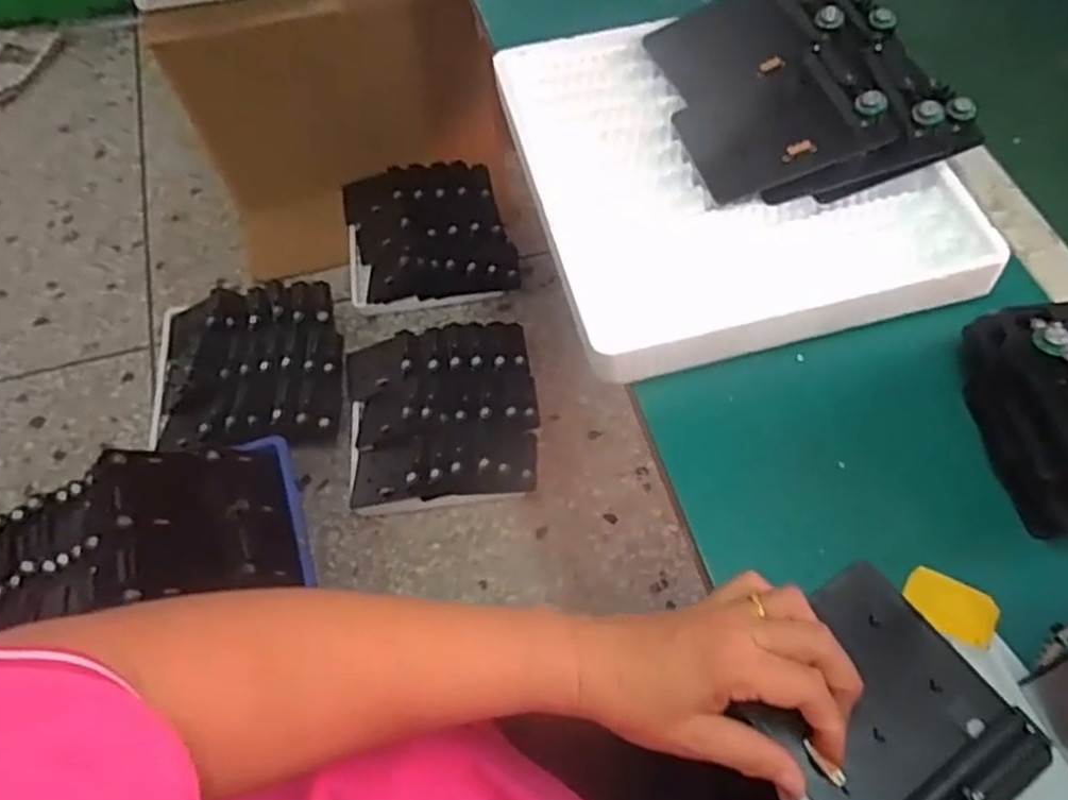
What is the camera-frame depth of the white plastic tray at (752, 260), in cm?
57.3
